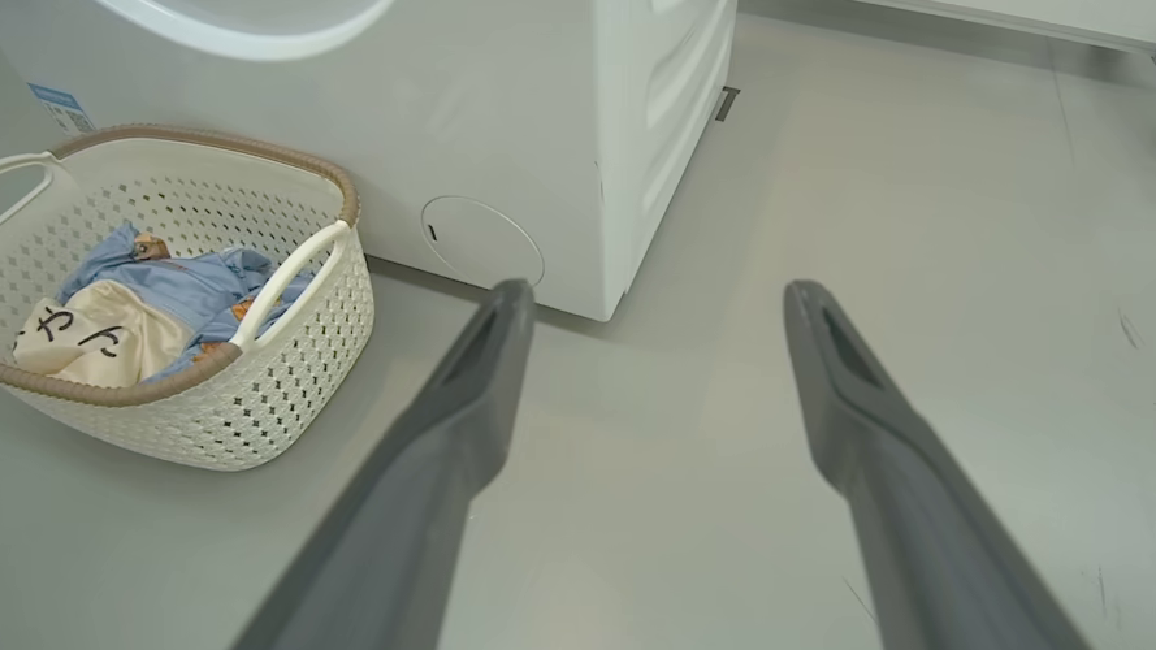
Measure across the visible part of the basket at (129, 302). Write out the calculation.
True span ≈ 25.4 cm
Opposite edges: (86, 432), (186, 132)
Span in pixels = sqrt((186 - 86)^2 + (432 - 132)^2) = 316 px
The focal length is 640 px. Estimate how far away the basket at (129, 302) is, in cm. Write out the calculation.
Distance from the camera = focal length * true span / span in pixels = 640 * 25.4 / 316 = 51.4 cm
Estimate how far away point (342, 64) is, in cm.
43.9
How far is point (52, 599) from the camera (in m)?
0.416
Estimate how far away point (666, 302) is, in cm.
61.5
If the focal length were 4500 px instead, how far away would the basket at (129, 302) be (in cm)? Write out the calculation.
Distance from the camera = focal length * true span / span in pixels = 4500 * 25.4 / 316 = 361.7 cm
